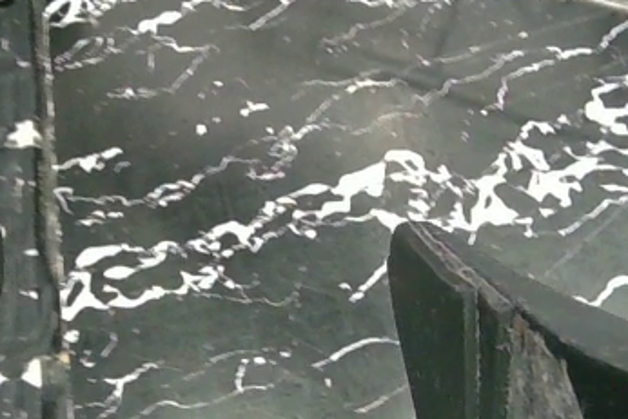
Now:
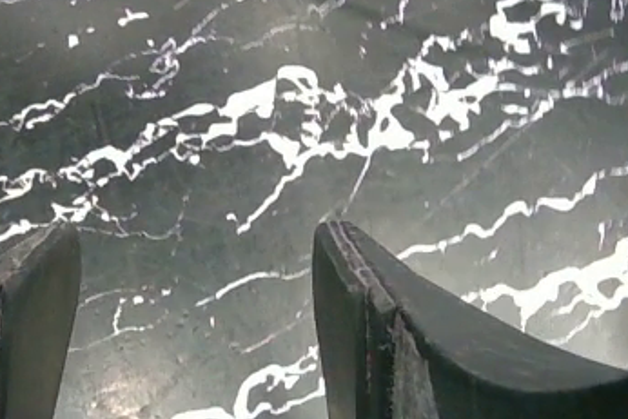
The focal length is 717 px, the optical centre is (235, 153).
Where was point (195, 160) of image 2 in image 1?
[311, 234]
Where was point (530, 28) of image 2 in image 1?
[627, 112]
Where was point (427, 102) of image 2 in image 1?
[528, 181]
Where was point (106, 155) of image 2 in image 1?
[230, 229]
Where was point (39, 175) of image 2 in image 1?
[171, 246]
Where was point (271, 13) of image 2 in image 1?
[379, 103]
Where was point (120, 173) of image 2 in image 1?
[243, 245]
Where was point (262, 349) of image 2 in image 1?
[376, 409]
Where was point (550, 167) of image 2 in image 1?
out of view
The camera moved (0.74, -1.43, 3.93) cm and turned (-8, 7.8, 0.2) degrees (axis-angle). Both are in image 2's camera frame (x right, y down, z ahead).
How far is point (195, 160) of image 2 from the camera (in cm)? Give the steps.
Same point in image 1: (311, 234)
Lens distortion: small
Corrected for the turn = (311, 234) rotated by (8, -7.8, -0.2) degrees = (213, 133)
Disparity in y = 133 − 160 = -27 px
Pixels from centre = 133 − 153 = -20 px
Depth = (focal length × move down − pixels from centre × move ahead) ÷ disparity = (717 × (-1.43) − (-20) × 3.93) ÷ (-27) = (-1025.31 − (-78.6)) ÷ (-27) = -946.71 ÷ (-27) = 35.1 cm
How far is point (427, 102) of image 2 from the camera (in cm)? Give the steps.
Same point in image 1: (528, 181)
Lens distortion: small
Corrected for the turn = (528, 181) rotated by (8, -7.8, -0.2) degrees = (420, 81)
Disparity in y = 81 − 102 = -21 px
Pixels from centre = 81 − 153 = -72 px
Depth = (focal length × move down − pixels from centre × move ahead) ÷ disparity = (717 × (-1.43) − (-72) × 3.93) ÷ (-21) = (-1025.31 − (-282.96)) ÷ (-21) = -742.35 ÷ (-21) = 35.4 cm
